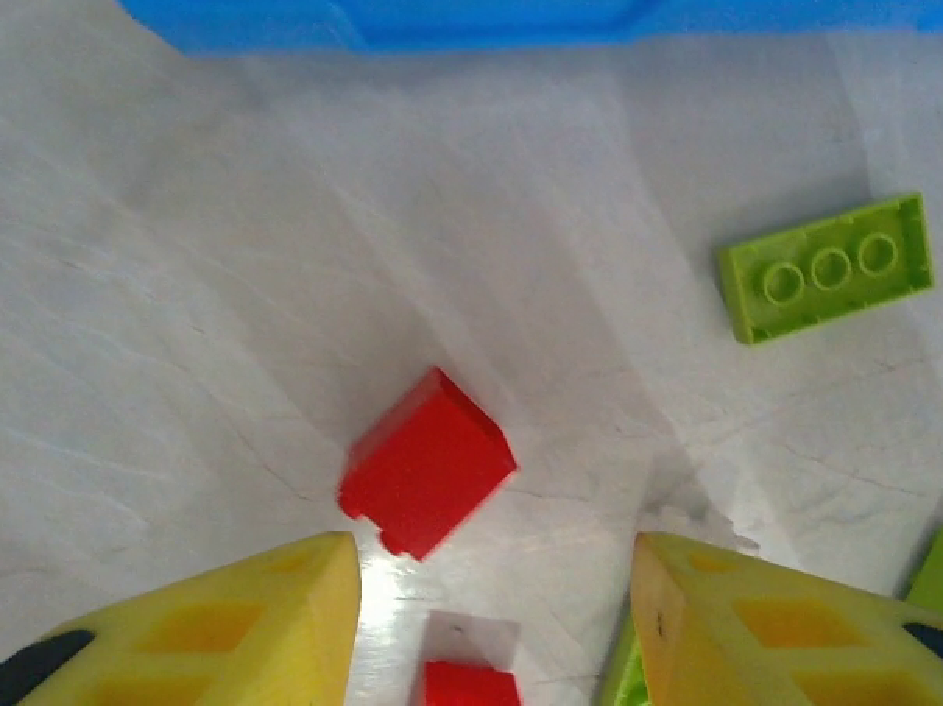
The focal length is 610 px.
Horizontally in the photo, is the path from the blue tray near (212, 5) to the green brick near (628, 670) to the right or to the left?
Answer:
Right.
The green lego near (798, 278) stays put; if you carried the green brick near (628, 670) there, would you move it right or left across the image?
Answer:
Right.
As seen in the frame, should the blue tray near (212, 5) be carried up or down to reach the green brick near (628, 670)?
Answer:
Down.
